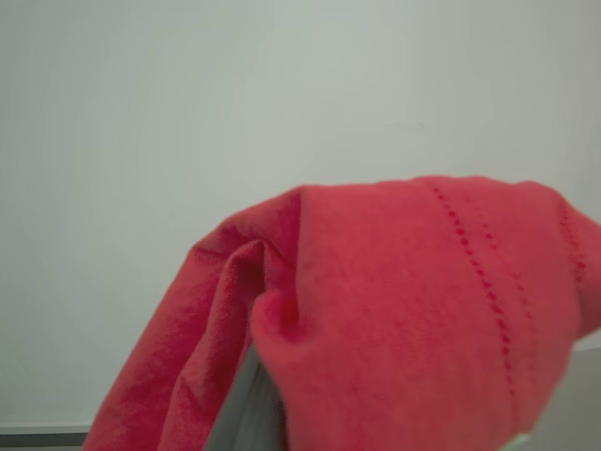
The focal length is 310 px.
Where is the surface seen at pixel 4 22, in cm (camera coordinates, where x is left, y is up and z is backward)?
(59.3, 40.7, -61.8)

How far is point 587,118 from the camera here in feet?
2.55

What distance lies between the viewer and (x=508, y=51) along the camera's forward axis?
739mm

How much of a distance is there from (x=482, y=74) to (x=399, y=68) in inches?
8.36

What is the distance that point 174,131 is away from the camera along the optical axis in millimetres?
685

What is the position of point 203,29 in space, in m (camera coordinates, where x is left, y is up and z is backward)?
(0.204, 0.408, -0.666)

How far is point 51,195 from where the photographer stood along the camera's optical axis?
671 mm

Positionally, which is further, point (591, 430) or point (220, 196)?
point (220, 196)

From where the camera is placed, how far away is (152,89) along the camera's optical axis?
67.0cm

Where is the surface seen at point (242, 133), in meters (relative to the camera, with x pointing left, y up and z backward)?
(0.131, 0.203, -0.702)

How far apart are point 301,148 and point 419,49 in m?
0.36

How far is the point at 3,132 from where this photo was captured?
644 millimetres

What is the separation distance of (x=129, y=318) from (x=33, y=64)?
57.0 cm

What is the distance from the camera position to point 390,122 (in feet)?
2.41

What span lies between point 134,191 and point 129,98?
0.19m

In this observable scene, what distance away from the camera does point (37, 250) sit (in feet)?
2.23

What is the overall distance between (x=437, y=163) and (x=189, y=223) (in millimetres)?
614

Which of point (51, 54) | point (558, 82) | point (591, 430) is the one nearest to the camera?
point (591, 430)

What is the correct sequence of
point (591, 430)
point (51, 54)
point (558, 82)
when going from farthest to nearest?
point (558, 82) → point (51, 54) → point (591, 430)

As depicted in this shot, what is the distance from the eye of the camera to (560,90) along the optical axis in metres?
0.76

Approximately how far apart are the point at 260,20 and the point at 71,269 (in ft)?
2.25

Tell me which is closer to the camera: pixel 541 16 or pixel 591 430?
pixel 591 430

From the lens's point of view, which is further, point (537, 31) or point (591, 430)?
point (537, 31)
